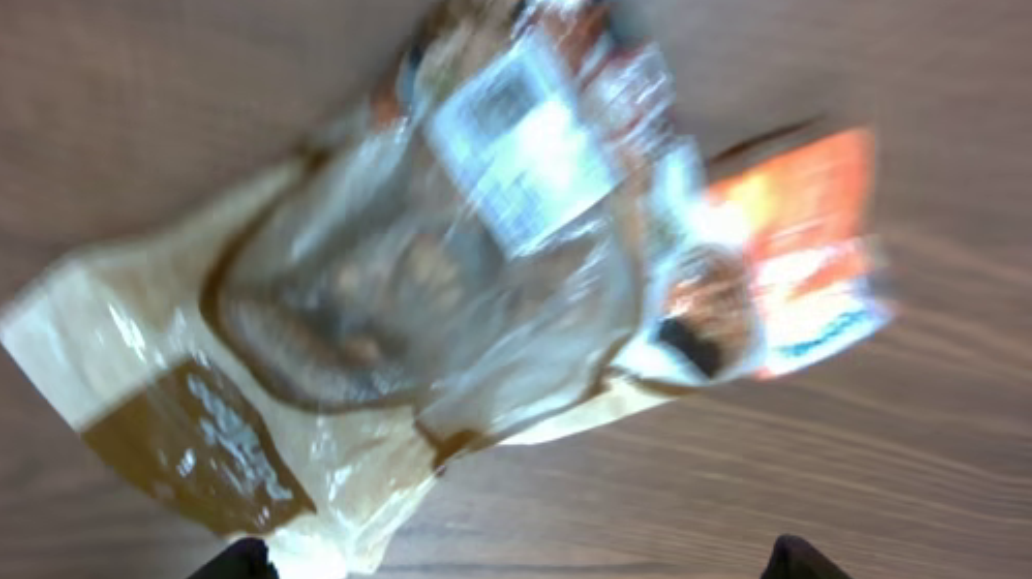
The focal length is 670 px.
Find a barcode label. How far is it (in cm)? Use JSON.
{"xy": [511, 141], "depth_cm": 19.6}
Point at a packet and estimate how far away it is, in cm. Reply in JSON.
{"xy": [474, 280], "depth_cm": 21.2}
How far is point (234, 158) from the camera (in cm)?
22.4
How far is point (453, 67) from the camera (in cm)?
19.3
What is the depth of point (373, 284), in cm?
21.5
